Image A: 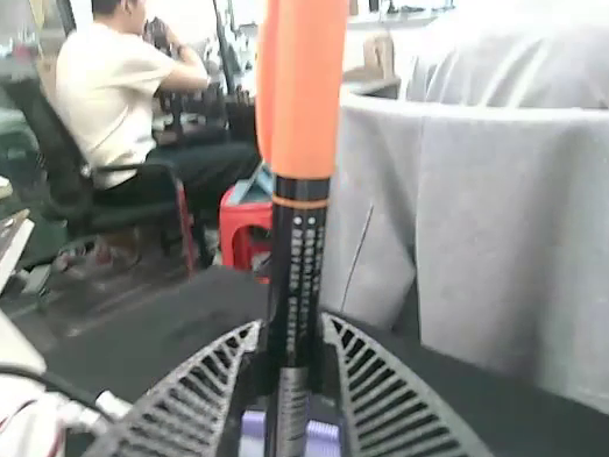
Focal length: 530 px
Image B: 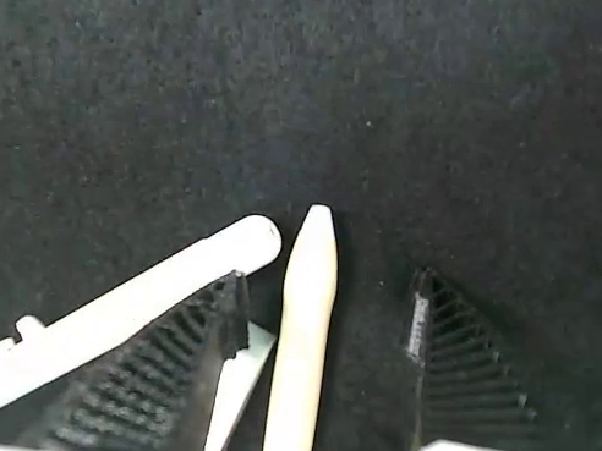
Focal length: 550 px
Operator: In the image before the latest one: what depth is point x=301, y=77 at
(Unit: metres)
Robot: around 0.101 metres
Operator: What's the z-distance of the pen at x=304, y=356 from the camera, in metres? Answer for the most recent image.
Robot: around 0.131 metres
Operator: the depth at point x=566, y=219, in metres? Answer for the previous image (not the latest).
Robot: around 0.625 metres
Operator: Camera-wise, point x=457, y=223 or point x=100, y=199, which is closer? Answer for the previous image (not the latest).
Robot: point x=457, y=223
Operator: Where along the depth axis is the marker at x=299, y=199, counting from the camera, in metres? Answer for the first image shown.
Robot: around 0.110 metres
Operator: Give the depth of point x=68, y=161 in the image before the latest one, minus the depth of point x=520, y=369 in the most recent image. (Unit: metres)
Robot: 1.988 metres
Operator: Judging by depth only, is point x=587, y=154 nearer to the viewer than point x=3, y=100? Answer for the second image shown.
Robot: yes
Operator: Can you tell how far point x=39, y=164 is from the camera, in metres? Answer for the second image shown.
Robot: around 0.143 metres
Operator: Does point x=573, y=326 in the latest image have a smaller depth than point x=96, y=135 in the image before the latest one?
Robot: yes
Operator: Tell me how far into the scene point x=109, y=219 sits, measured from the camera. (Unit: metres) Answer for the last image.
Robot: around 0.142 metres
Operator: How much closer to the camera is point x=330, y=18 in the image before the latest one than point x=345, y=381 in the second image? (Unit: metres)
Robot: 0.044 metres
